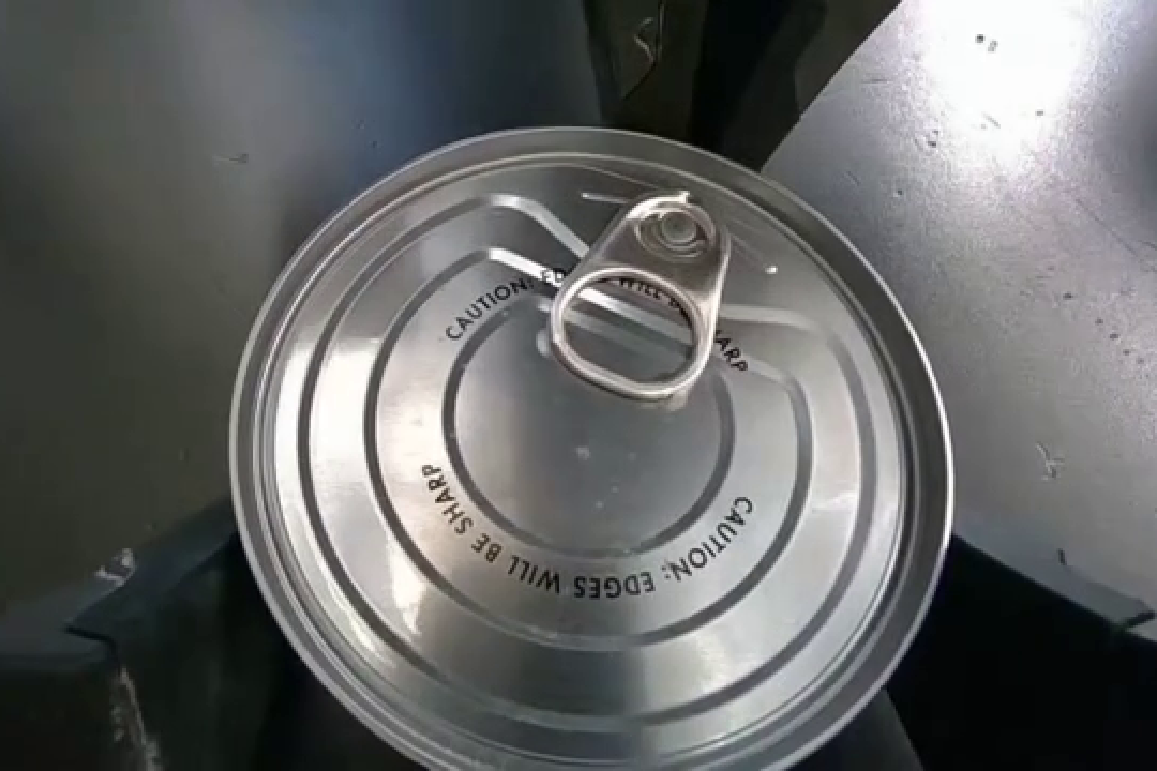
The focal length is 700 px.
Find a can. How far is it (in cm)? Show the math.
Location: (594, 470)
Endpoints: (232, 448), (950, 448)
Size in the image = 950 − 232 = 718 px
Real size ≈ 8.4 cm
Depth = focal length × real size / size in the image = 700 × 8.4 / 718 = 8.2 cm
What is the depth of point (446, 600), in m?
0.08
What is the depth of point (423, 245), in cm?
9.1
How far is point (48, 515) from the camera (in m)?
0.11
